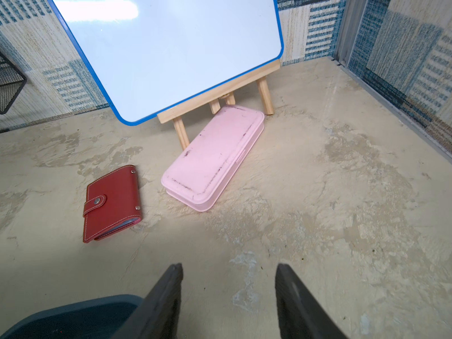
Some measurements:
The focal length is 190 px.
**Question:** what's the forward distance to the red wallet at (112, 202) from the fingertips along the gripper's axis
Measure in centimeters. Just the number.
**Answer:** 17

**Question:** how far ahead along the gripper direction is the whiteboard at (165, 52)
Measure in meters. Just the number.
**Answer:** 0.25

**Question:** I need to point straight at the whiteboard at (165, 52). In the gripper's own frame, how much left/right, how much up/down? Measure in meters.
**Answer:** 0.09 left; 0.10 up

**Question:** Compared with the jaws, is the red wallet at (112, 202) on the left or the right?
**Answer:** left

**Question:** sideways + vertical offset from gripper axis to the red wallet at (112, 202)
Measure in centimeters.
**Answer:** 18 left; 9 down

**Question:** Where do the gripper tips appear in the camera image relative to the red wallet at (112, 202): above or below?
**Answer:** below

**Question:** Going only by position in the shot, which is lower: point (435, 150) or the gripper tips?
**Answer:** the gripper tips

